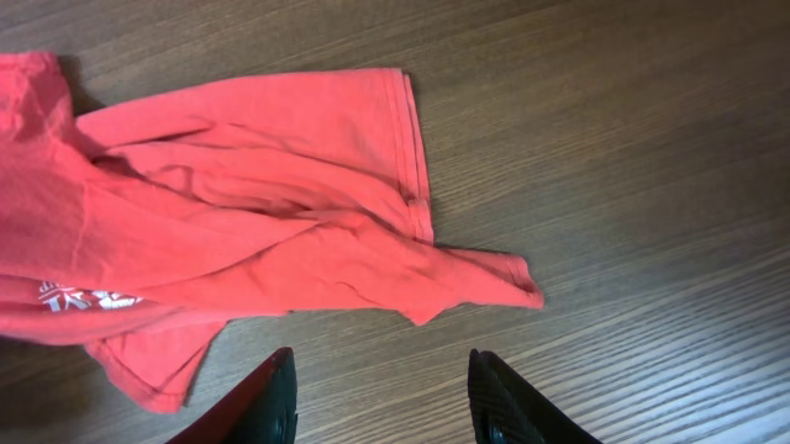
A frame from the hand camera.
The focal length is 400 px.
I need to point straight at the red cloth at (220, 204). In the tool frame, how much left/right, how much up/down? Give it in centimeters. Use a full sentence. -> To center the red cloth at (220, 204) on the tool axis, the gripper moves 14.0cm to the left and 5.1cm down.
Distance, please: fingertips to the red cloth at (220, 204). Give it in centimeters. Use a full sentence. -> Measured from the fingertips, the red cloth is 27.2cm away.
